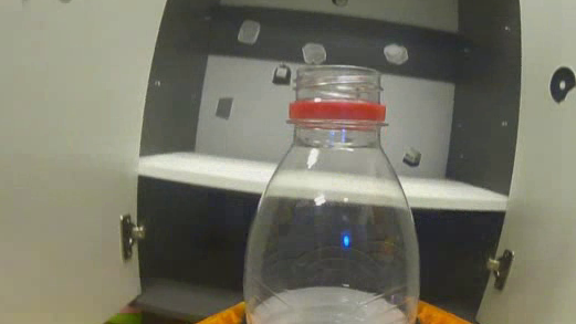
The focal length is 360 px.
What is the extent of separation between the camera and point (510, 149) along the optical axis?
40.6 centimetres

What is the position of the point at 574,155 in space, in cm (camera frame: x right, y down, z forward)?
(27.5, 0.0, 26.1)

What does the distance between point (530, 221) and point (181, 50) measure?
534 mm

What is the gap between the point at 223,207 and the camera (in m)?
0.648

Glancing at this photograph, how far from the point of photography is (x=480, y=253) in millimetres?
431

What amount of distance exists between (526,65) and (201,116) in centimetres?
55.3

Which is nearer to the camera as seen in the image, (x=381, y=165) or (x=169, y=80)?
(x=381, y=165)

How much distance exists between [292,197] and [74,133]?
0.257 meters

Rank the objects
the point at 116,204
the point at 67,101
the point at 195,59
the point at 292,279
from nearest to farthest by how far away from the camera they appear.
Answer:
the point at 292,279 → the point at 67,101 → the point at 116,204 → the point at 195,59

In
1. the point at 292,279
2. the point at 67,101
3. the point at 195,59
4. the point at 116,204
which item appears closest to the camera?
the point at 292,279

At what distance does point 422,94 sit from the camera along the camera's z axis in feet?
2.056

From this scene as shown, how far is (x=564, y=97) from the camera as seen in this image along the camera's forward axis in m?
0.276

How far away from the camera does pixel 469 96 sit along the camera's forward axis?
0.542 m

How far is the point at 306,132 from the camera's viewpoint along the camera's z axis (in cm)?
10.5

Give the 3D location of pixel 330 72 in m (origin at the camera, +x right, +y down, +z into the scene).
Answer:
(0.012, -0.029, 0.098)

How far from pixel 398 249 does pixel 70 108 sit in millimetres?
282

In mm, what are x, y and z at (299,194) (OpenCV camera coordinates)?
(3, 11, 101)

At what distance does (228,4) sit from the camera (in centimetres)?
60.6

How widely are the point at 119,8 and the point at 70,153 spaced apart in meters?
0.164

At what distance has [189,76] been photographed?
0.550m

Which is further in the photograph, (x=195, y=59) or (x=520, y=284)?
(x=195, y=59)

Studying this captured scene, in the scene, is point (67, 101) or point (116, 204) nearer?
point (67, 101)

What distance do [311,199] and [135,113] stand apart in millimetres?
340
